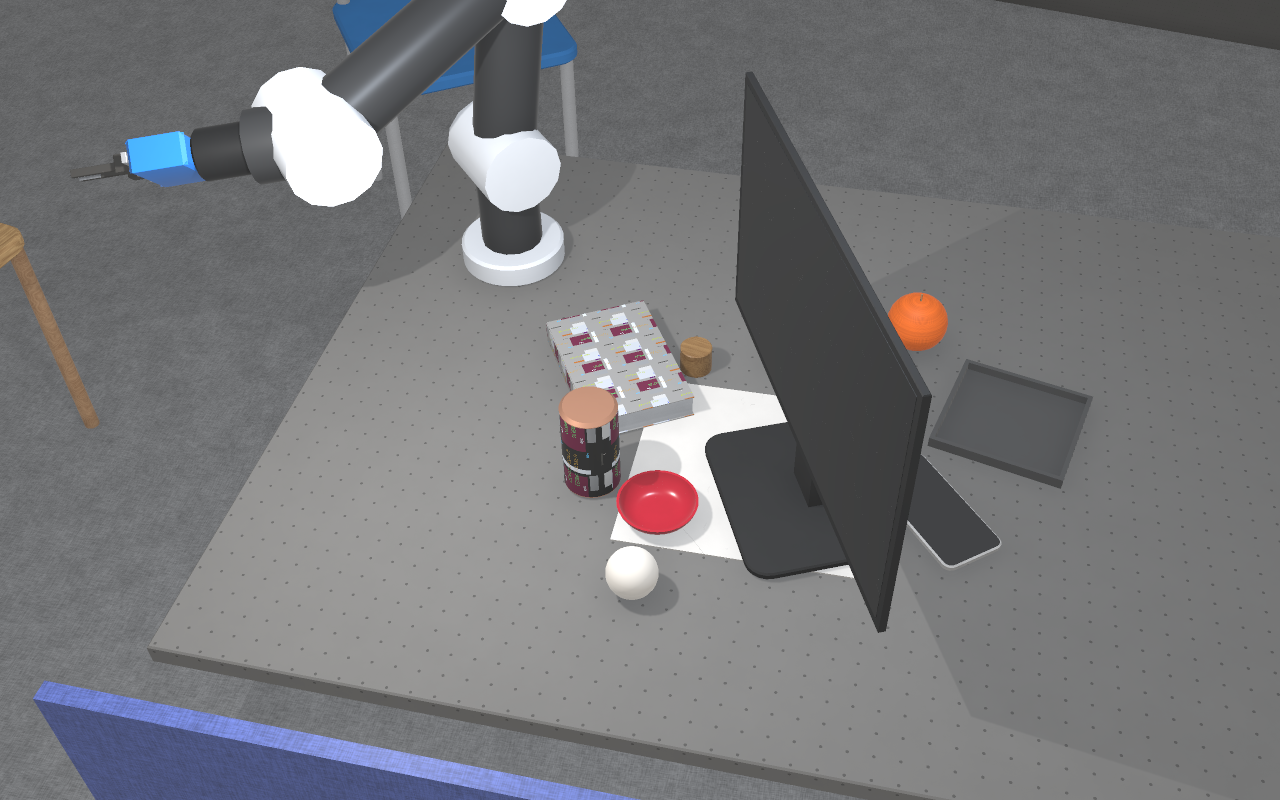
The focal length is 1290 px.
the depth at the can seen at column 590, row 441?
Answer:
1.42 m
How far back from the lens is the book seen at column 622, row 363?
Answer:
1.60 m
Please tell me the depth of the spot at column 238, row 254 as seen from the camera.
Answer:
2.93 m
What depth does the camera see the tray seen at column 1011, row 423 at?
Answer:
1.56 m
